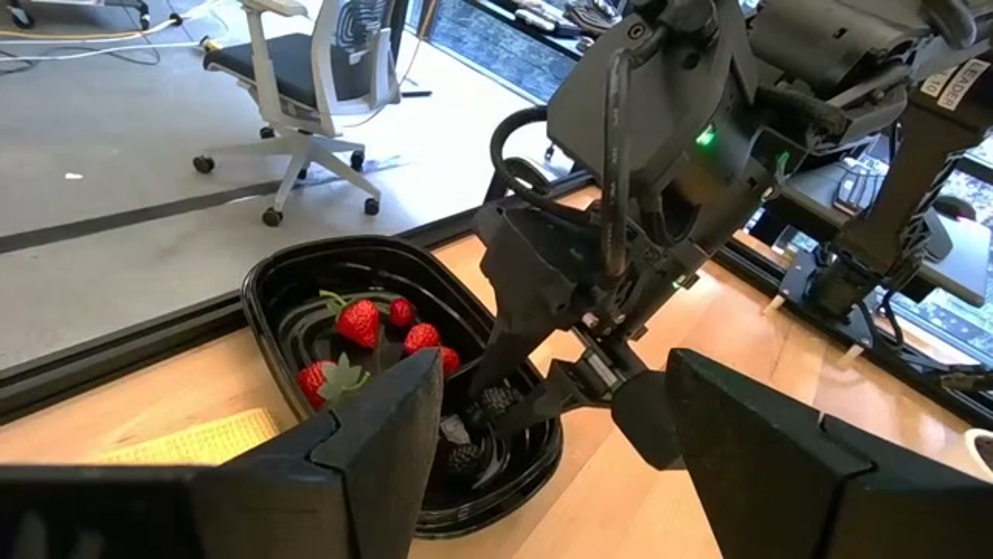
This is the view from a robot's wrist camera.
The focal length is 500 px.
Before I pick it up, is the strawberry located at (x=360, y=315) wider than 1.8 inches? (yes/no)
no
